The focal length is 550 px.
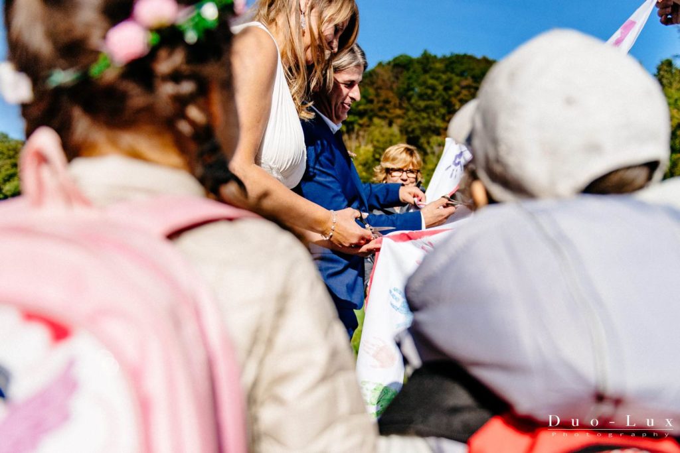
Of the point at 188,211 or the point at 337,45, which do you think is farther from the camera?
the point at 337,45

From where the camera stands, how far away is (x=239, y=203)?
1.23 metres

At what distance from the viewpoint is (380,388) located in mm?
2357

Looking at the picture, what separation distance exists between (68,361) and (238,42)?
1198 millimetres

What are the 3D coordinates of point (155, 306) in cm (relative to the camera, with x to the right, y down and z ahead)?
(-24, 10, 71)

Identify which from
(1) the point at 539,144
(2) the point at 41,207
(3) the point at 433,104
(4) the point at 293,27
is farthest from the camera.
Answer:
(3) the point at 433,104

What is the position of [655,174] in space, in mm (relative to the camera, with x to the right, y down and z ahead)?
(645, -107, 1117)

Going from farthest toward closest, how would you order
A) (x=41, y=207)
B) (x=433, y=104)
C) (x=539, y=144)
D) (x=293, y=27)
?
1. (x=433, y=104)
2. (x=293, y=27)
3. (x=539, y=144)
4. (x=41, y=207)

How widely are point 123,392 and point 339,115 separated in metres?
2.40

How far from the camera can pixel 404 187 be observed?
530 centimetres

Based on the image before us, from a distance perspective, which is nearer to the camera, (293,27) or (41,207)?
(41,207)

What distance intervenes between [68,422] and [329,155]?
1.95m

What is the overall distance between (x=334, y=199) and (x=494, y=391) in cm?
160

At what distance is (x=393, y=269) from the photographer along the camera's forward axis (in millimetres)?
2471

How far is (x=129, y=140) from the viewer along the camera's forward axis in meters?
0.92

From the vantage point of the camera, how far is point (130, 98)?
2.93ft

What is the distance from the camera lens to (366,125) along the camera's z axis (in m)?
35.9

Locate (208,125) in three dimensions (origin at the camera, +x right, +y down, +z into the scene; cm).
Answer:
(-24, -18, 100)

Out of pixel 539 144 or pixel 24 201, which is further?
pixel 539 144

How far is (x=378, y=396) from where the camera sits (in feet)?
7.77

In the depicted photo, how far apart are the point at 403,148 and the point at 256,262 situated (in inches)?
252

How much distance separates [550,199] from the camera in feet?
3.51

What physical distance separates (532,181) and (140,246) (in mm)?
732
